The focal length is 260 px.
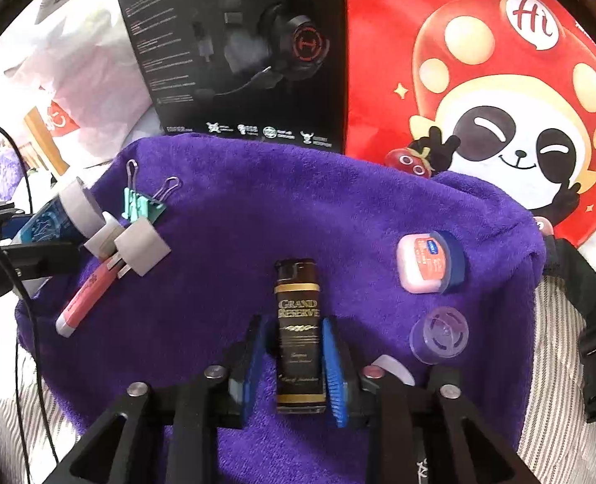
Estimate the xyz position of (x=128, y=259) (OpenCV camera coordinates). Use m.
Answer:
(-0.105, 0.009, 0.134)

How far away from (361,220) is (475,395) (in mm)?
124

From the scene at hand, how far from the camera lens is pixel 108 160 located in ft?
0.841

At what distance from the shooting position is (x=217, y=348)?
0.400ft

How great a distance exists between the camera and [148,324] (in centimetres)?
13.1

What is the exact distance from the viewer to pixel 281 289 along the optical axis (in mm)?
129

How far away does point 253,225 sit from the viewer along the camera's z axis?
0.543 ft

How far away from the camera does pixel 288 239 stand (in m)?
0.157

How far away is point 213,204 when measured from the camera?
0.180 meters

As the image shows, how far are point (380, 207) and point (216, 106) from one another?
0.169 metres

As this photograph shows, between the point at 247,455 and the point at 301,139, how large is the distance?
22.1 centimetres

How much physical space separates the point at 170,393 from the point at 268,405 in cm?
5.5

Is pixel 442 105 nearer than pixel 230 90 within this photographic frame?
Yes

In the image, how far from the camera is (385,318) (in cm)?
12.4

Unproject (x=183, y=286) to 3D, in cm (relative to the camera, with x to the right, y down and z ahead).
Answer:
(-7.0, 2.6, 14.5)

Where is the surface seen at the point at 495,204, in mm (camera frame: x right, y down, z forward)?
(116, -24, 117)

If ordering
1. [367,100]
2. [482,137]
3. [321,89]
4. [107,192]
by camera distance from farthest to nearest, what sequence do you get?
[107,192] > [321,89] > [367,100] > [482,137]

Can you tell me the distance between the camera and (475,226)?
12.5 cm

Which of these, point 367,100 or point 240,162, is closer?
point 367,100

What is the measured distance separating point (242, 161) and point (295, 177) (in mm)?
41

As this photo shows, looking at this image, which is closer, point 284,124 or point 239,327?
point 239,327

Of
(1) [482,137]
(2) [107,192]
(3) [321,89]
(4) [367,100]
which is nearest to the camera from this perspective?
(1) [482,137]

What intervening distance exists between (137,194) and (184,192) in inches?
1.58
